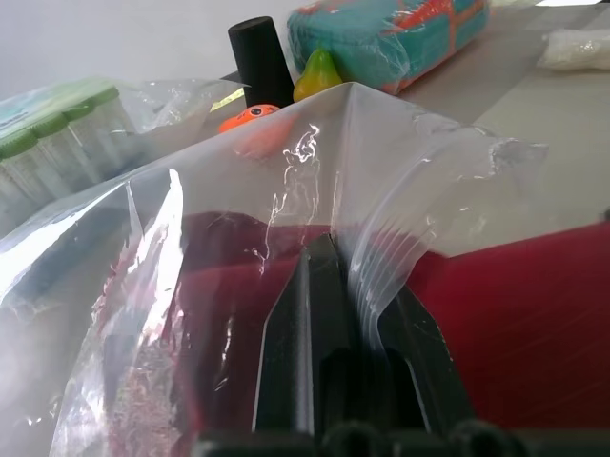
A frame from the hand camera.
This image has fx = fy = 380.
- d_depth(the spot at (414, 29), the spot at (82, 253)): 10.7 inches
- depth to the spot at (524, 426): 3.6 inches
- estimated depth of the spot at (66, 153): 12.3 inches
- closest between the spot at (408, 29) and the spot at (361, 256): the spot at (361, 256)
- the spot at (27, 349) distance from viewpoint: 6.1 inches
